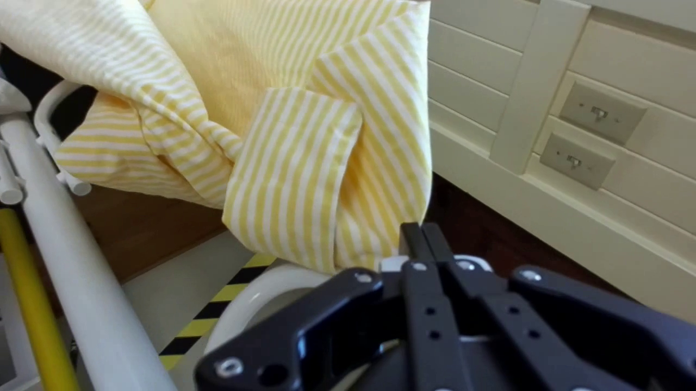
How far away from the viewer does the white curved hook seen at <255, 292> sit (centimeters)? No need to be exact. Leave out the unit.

22

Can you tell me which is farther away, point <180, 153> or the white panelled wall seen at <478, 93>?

white panelled wall seen at <478, 93>

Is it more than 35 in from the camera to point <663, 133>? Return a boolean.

false

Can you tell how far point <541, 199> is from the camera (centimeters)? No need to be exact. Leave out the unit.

76

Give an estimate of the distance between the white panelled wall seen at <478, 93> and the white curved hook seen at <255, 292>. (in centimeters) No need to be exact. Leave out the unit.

69

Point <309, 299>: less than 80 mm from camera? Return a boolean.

false

